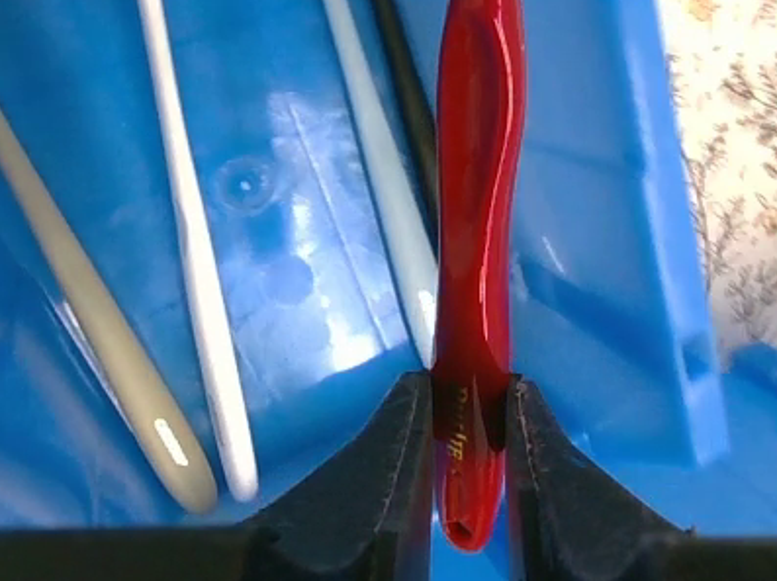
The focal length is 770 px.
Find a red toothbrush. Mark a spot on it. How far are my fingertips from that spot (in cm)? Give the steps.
Where the fingertips would meet: at (470, 395), depth ≈ 14.9 cm
Red toothbrush: at (482, 42), depth ≈ 10.6 cm
Forward = object depth - fingertip depth = 10.6 - 14.9 = -4.3 cm
Right of the fingertips ≈ 0.2 cm
Down from the fingertips ≈ -5.4 cm
Distance = sqrt(forward^2 + right^2 + down^2) = sqrt((-4.3)^2 + 0.2^2 + (-5.4)^2) = 6.9 cm
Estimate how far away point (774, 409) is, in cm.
30.3
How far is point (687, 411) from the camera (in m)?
0.180
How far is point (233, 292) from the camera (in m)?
0.235
